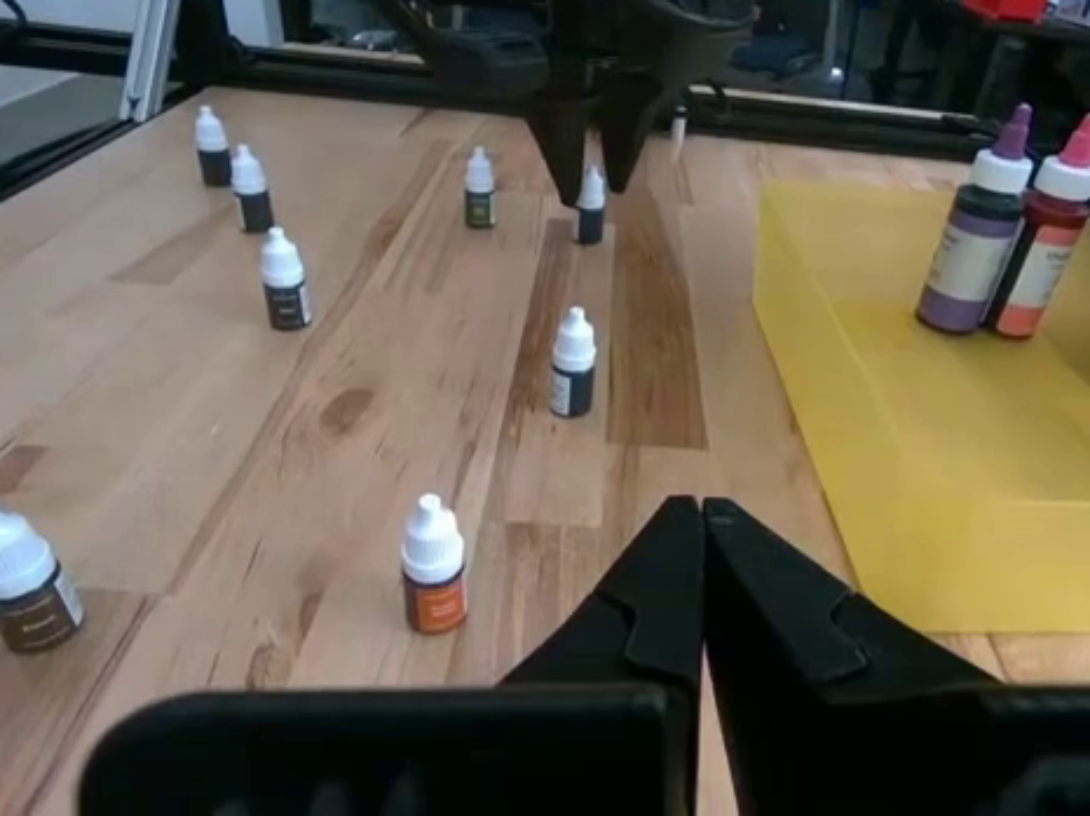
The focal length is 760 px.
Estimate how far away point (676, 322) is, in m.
0.42
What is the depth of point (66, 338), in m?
0.35
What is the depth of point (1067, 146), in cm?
39.6
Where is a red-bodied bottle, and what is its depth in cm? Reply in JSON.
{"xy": [1056, 205], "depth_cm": 39.4}
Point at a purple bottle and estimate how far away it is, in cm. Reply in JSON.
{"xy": [983, 226], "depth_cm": 39.9}
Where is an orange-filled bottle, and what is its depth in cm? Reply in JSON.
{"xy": [430, 542], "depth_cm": 22.4}
